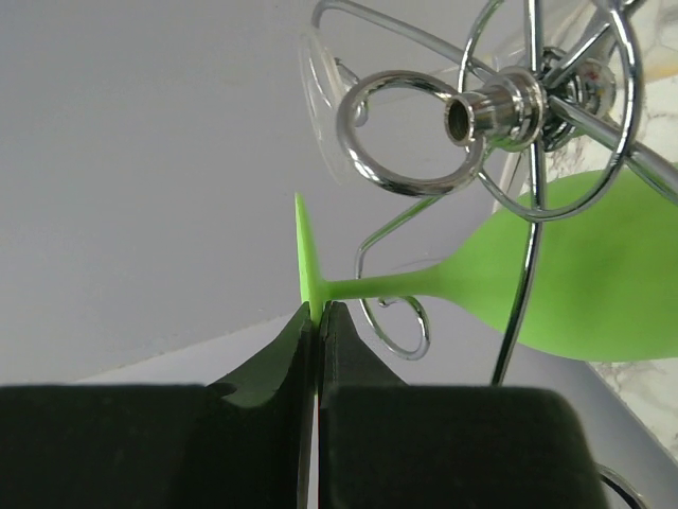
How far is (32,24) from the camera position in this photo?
296 millimetres

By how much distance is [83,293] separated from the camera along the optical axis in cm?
46.0

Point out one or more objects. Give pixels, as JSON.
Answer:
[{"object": "chrome wine glass rack", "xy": [499, 106]}, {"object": "lime green wine glass", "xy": [593, 276]}]

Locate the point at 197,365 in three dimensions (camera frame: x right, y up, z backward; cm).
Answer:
(-19.6, -14.2, -55.9)

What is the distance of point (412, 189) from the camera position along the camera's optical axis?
0.085 m

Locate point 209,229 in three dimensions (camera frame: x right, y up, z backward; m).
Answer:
(-0.151, 0.035, -0.470)

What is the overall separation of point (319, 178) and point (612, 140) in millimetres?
413

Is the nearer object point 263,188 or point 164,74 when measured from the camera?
point 164,74

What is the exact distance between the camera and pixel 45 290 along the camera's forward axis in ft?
1.442

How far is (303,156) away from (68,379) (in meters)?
0.422

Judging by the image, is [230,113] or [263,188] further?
[263,188]

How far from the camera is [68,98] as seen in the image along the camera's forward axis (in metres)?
0.333

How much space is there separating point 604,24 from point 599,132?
2.0cm

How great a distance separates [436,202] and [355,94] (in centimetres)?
51.5

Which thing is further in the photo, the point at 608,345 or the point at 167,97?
the point at 167,97

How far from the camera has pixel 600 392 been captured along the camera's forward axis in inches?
20.88

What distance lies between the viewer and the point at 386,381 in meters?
0.078

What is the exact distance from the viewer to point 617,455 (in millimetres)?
479
